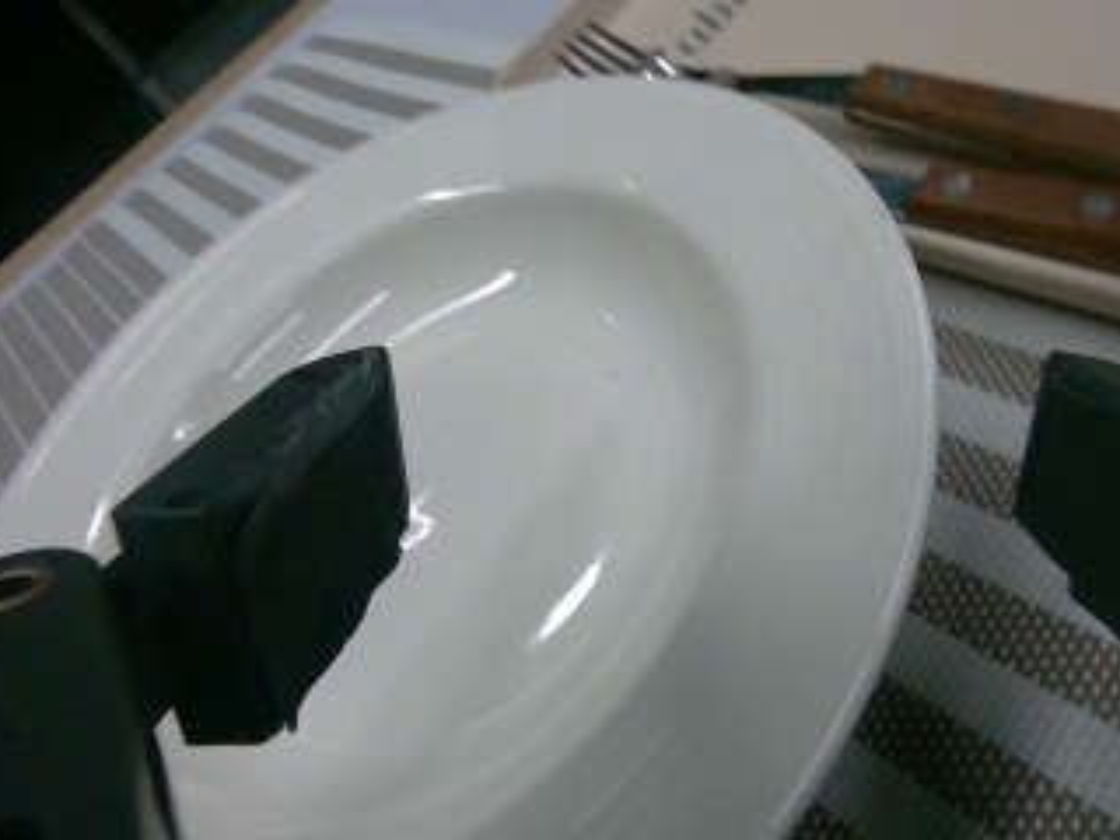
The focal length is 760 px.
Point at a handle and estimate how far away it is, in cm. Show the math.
Pixel: (1100, 145)
Endpoints: (1101, 181), (1114, 112)
Apparent size = √((1114 - 1101)² + (181 - 112)²) = 70 px
True size ≈ 1.4 cm
Distance from the camera = focal length × true size / apparent size = 760 × 1.4 / 70 = 15.2 cm
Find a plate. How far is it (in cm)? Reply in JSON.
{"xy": [614, 253], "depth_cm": 17.8}
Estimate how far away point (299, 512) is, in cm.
7.6
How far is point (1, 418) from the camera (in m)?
0.277
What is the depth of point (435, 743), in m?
0.137
